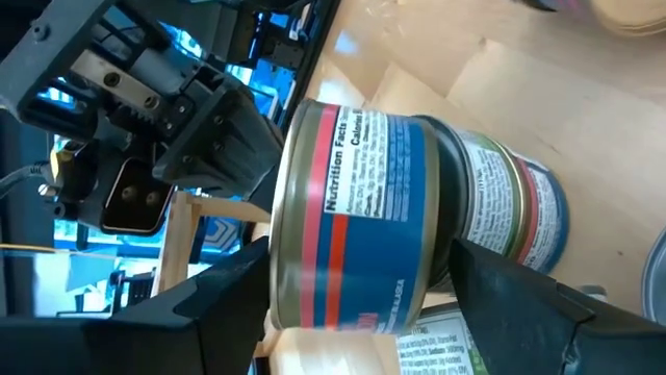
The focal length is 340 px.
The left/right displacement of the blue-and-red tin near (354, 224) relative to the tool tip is 0.5 centimetres to the left.
